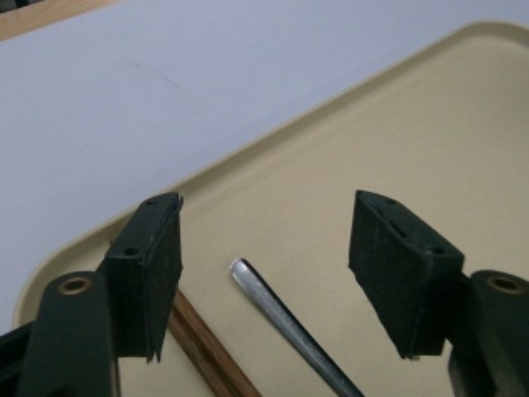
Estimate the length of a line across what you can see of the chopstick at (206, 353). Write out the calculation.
Real span ≈ 1.3 cm
Endpoints: (193, 363), (220, 343)
Span in the image = √((220 - 193)² + (363 - 343)²) = 34 px
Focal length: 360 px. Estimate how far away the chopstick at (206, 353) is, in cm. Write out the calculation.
Distance = focal length · real span / span in the image = 360 · 1.3 / 34 = 13.8 cm
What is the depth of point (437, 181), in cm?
19.7
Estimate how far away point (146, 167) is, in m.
0.21
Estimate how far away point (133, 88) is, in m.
0.25
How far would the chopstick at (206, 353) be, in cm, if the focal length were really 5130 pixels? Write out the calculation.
Distance = focal length · real span / span in the image = 5130 · 1.3 / 34 = 196.1 cm
